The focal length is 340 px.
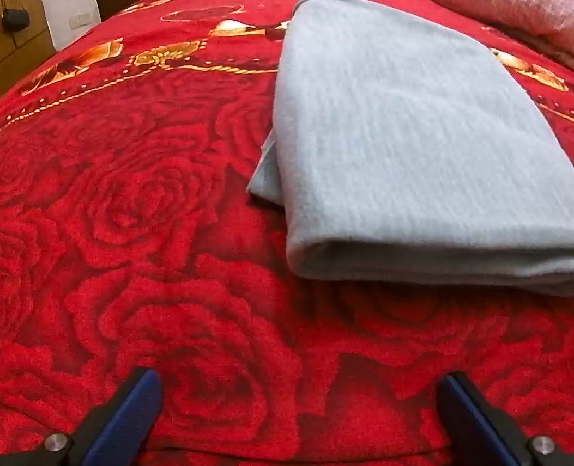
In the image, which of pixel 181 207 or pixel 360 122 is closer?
pixel 360 122

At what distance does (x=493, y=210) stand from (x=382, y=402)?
0.072 m

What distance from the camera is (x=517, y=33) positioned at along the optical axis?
487 millimetres

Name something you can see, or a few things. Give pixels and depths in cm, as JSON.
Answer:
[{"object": "pants", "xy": [411, 143], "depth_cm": 10.9}, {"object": "bed", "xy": [105, 208], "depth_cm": 13.7}]

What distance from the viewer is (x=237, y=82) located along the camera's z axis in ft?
0.698

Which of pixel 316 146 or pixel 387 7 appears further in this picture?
pixel 387 7

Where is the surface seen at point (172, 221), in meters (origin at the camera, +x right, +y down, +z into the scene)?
(-0.046, -0.005, 0.131)

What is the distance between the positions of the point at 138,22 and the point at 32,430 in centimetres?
64.8

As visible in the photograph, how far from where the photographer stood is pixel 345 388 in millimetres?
94

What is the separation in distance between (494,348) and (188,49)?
13.19 inches

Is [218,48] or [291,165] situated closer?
[291,165]

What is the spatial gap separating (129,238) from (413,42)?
18.4 centimetres

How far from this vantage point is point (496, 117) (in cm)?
13.6

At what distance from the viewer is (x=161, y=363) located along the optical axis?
3.87 inches

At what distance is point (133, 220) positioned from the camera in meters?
0.132

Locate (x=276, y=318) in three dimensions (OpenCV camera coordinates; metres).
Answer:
(-0.004, 0.028, 0.107)

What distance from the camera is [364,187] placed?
0.091m

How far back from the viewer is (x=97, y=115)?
204 millimetres
